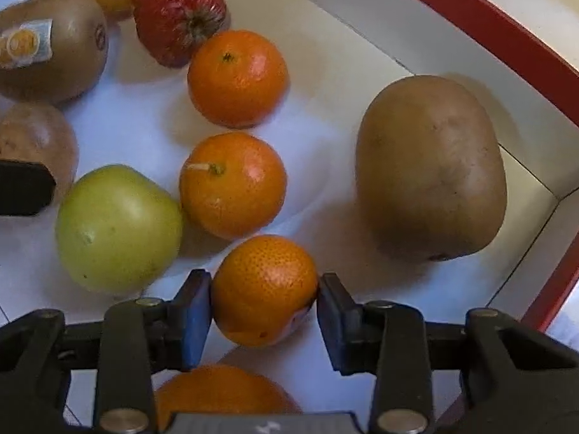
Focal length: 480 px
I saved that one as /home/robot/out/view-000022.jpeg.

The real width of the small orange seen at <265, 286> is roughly 3.4 centimeters.
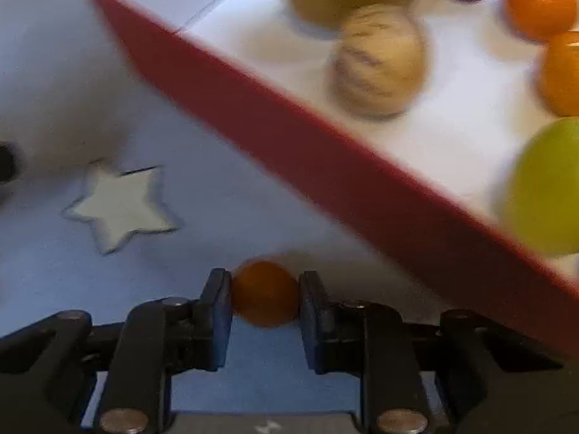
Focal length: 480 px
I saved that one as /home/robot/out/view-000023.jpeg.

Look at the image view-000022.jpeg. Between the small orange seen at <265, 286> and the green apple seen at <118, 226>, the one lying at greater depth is the green apple.
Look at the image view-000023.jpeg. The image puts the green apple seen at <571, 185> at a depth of 12.9 centimeters.
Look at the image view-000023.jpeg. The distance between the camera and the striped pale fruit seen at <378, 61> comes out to 17.0 centimeters.
